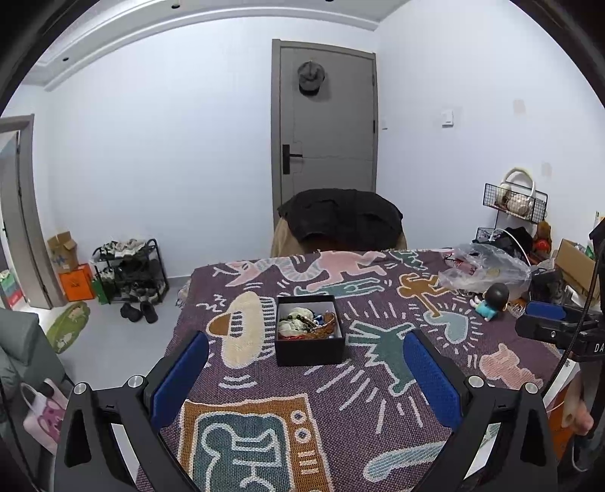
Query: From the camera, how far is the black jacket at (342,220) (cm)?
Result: 86.9 cm
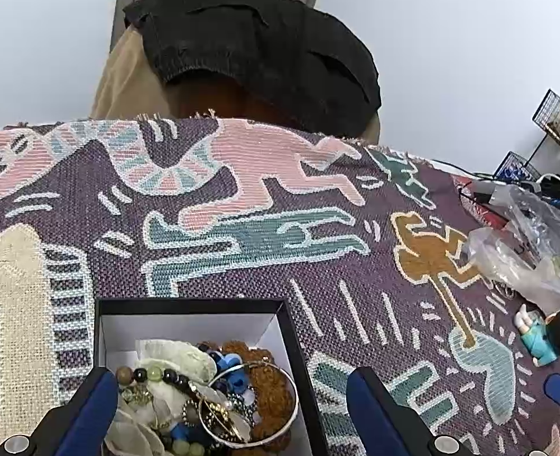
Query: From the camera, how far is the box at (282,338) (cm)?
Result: 19.0 cm
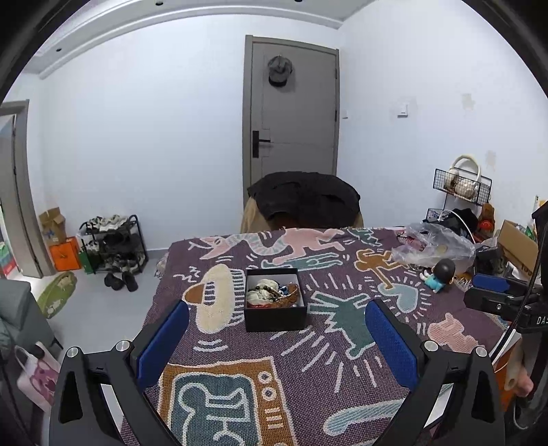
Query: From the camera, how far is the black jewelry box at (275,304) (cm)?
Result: 35.9 cm
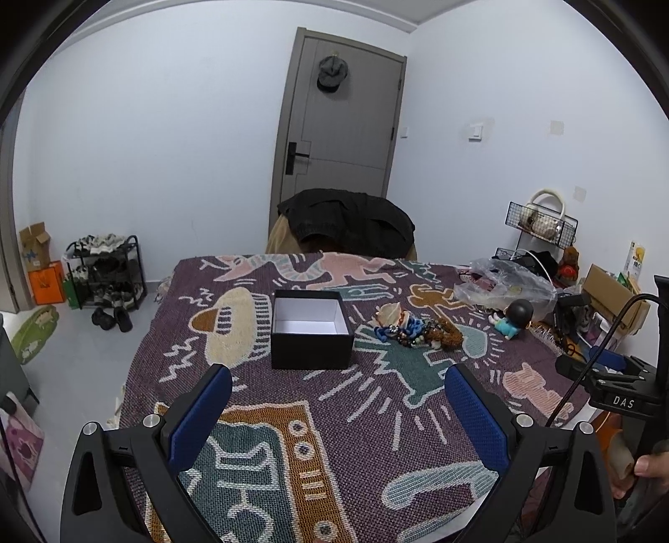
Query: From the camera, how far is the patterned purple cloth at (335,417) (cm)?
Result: 27.0 cm
